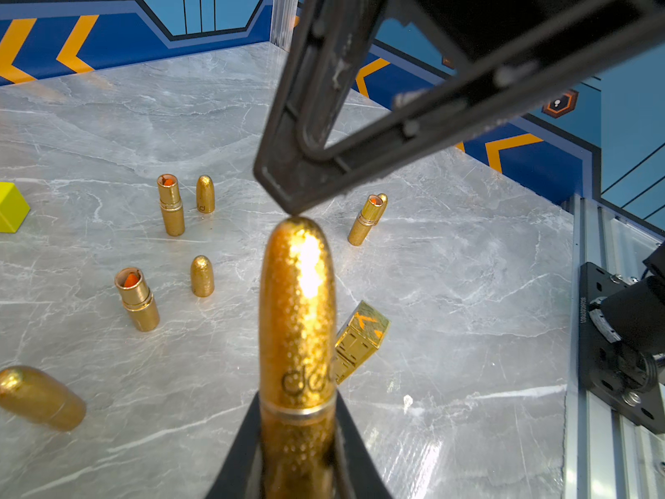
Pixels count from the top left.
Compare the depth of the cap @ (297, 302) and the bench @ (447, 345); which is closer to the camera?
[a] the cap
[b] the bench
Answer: a
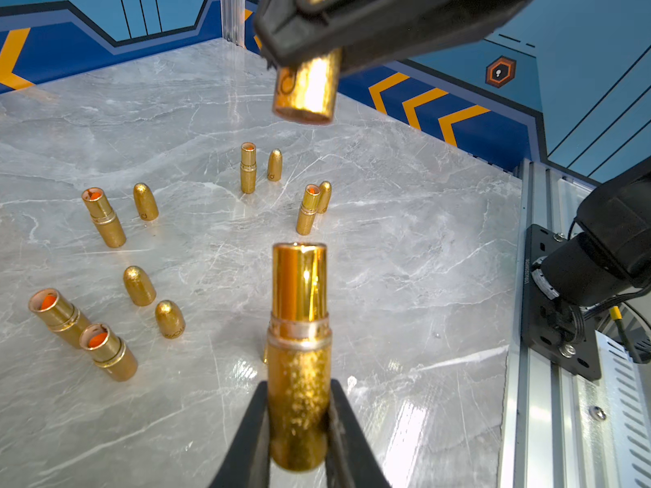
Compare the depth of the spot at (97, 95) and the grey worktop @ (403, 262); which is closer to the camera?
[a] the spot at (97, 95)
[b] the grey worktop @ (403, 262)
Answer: b
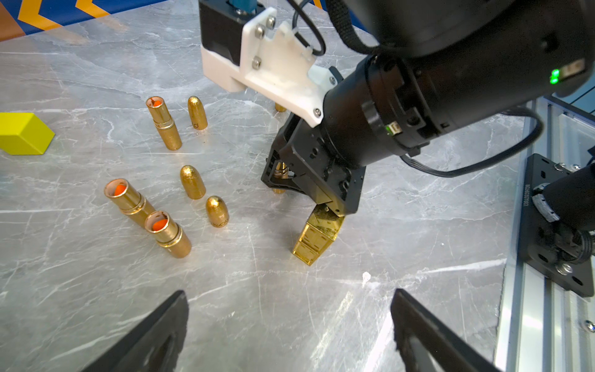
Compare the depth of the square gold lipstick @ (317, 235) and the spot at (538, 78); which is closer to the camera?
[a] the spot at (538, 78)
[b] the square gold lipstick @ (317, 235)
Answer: a
